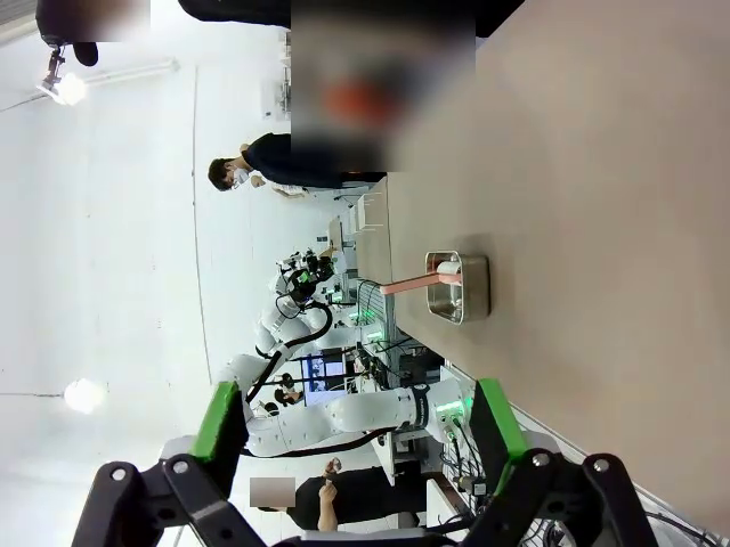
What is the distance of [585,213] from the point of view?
43.1 cm

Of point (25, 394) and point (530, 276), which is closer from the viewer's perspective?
point (530, 276)

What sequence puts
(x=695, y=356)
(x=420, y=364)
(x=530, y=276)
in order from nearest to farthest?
(x=695, y=356)
(x=530, y=276)
(x=420, y=364)

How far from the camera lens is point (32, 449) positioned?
11.514 ft

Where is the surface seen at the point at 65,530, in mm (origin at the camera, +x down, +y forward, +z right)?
(2389, 2677, -2891)

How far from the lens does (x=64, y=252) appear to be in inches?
149.05

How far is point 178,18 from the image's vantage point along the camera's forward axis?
3483 millimetres

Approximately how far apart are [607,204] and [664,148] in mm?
101

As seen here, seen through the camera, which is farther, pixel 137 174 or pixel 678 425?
pixel 137 174

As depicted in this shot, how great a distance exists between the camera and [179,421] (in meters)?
4.20

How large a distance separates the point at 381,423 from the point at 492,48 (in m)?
0.95

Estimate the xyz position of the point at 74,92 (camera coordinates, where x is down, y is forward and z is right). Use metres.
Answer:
(-1.784, 2.909, -2.744)

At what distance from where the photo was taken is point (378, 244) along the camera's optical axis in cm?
253.2

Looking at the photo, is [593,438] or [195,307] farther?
[195,307]

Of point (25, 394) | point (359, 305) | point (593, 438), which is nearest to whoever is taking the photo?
point (593, 438)

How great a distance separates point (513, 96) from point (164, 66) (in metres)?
4.80

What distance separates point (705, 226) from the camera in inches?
10.46

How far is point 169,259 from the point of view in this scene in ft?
13.51

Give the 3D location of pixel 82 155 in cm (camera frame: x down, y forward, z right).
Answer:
(-145.5, 380.7, -325.3)

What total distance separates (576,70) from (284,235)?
13.635ft

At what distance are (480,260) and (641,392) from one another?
371 mm

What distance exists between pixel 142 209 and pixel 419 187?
3.99 m

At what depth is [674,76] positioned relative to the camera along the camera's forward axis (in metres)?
0.27
